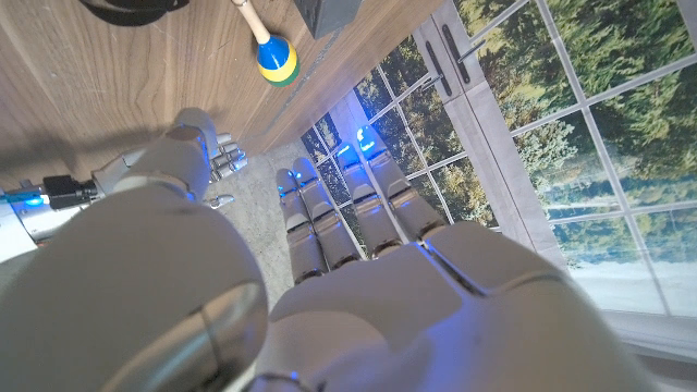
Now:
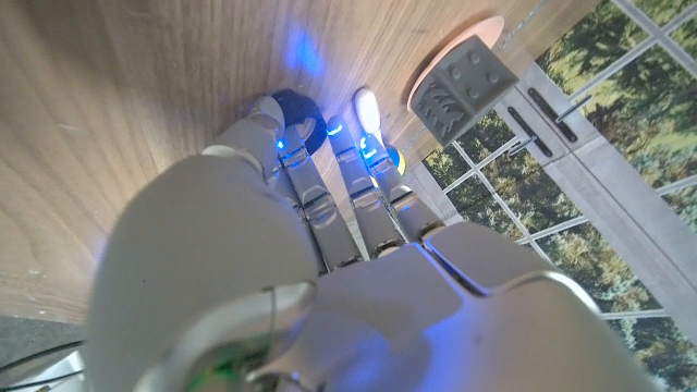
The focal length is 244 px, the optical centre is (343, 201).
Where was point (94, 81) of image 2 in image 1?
out of view
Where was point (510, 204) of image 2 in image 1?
[417, 137]
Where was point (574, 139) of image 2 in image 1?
[467, 81]
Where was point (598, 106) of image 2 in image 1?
[488, 51]
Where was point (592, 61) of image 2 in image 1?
[491, 6]
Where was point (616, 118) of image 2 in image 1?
[498, 65]
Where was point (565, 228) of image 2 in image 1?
[452, 161]
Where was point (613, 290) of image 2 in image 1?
[473, 213]
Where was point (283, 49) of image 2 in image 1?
out of view
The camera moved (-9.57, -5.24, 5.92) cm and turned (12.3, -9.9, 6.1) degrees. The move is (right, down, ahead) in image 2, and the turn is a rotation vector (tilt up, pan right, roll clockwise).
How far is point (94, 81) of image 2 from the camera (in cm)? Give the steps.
Match in image 1: out of view, so can't triangulate
Estimated depth ≈ 8.1 cm
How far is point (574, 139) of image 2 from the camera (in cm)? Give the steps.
Match in image 1: (467, 81)
Lens distortion: small, but non-square pixels can throw off triangulation
Estimated depth ≈ 45.9 cm
